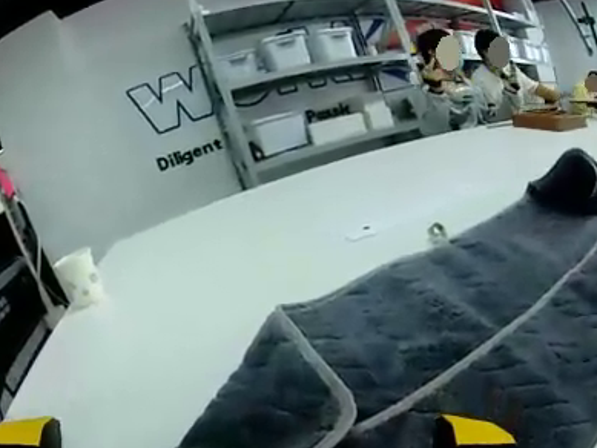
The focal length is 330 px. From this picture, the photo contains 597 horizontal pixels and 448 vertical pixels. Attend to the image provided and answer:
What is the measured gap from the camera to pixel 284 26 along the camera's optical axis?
8.115ft

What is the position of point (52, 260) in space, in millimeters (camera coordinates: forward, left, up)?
(1997, 1894, -210)

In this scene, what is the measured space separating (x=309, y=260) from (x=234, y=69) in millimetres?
2026

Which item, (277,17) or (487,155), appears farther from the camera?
(277,17)

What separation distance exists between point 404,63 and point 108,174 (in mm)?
2738

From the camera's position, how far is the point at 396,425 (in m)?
0.139

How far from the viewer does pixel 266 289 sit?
341mm

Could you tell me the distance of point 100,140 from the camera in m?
2.123

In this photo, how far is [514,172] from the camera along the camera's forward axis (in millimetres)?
522

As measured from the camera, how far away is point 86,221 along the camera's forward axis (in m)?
2.128

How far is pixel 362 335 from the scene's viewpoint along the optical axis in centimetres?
22.2

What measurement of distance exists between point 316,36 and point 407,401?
236.8 cm

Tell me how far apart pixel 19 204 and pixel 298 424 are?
2533 mm

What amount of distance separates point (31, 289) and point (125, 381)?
2434mm

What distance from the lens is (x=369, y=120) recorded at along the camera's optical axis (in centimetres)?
252.7

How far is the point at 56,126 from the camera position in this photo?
1923 mm

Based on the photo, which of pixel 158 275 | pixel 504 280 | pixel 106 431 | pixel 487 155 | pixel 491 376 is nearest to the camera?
pixel 491 376

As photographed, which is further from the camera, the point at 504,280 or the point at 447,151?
the point at 447,151

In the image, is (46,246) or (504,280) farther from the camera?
(46,246)

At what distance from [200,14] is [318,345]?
213.8 centimetres

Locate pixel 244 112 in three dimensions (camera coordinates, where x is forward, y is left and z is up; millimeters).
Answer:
(2527, 405, 918)

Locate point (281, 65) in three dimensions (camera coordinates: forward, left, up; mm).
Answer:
(1980, 72, 1060)

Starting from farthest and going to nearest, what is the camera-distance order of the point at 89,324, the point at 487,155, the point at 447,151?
the point at 447,151, the point at 487,155, the point at 89,324
